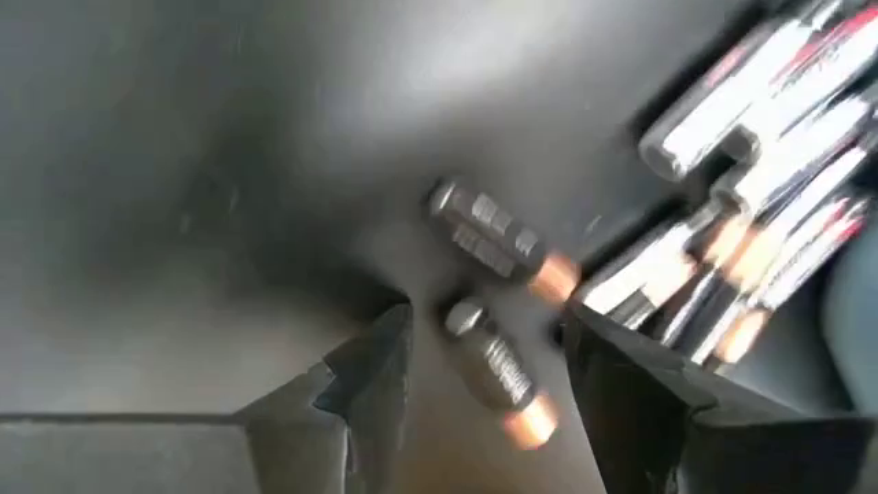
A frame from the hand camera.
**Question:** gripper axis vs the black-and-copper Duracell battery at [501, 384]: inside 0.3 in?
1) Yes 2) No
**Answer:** 2) No

